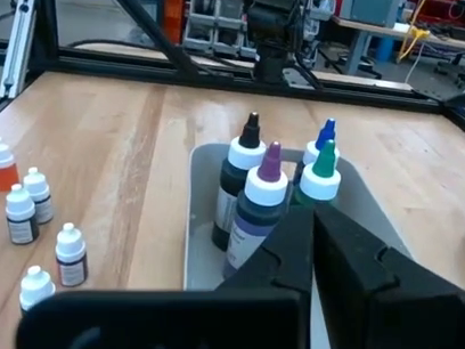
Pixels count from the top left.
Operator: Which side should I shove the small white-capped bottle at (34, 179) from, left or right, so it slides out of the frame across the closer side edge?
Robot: right
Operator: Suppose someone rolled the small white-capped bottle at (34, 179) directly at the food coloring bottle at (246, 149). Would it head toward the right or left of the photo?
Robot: right
